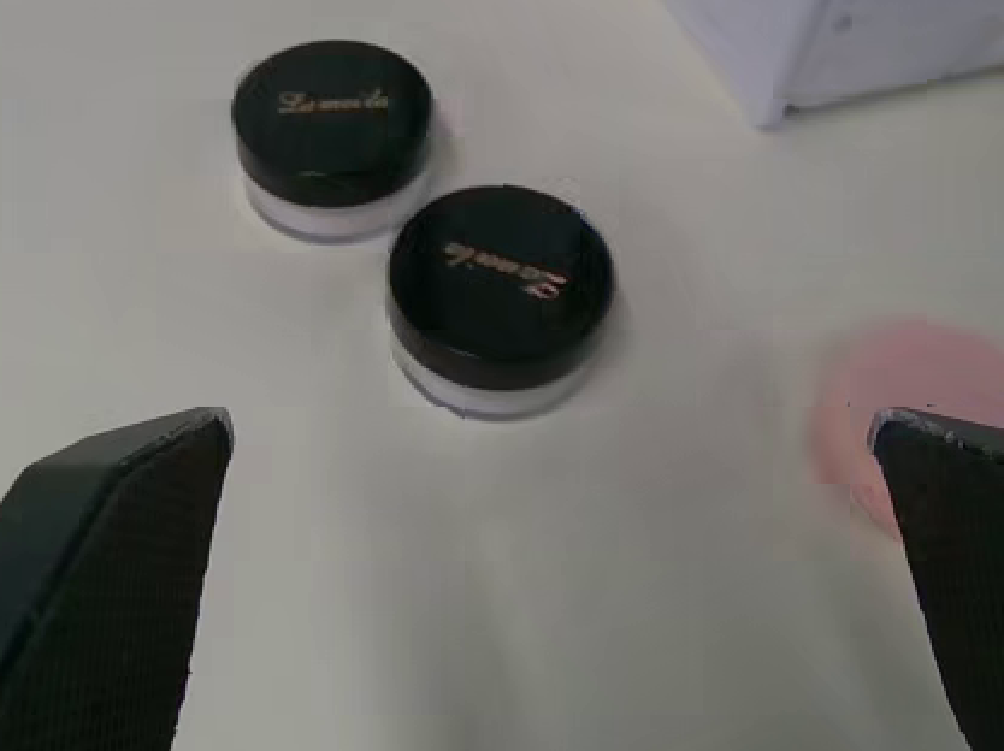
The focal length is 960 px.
the compact at (x=499, y=270) breadth ... 5.1 centimetres
the drawer at (x=928, y=6) depth (from camera) ... 26.8 centimetres
depth reading for the compact at (x=499, y=270) ... 22.5 centimetres
